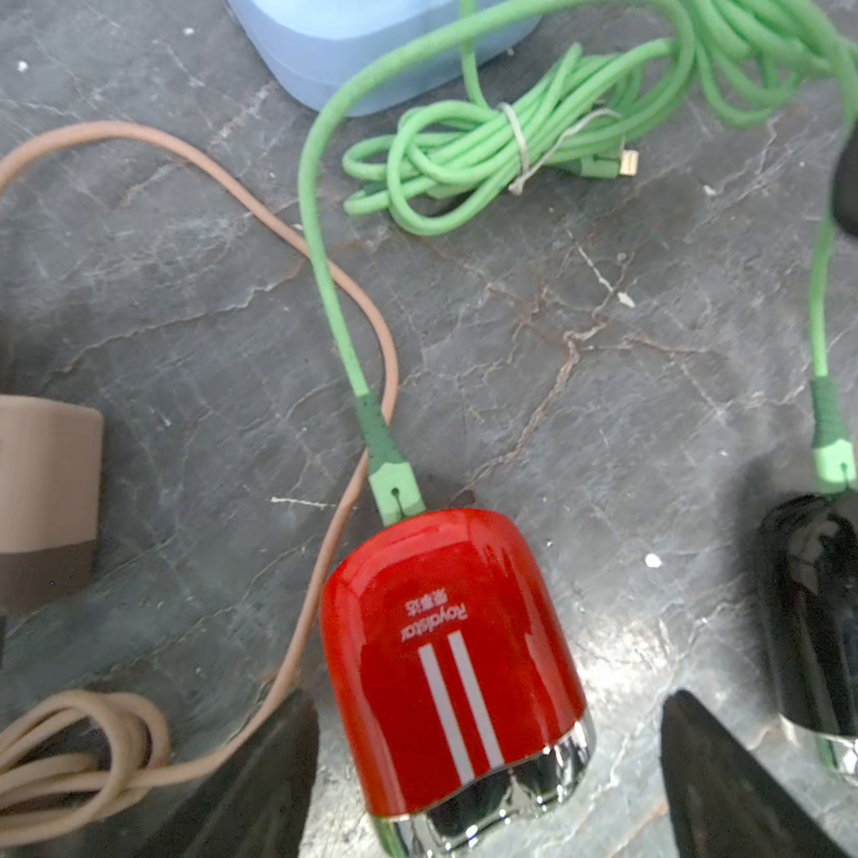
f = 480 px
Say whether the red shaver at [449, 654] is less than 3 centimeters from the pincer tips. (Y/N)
Y
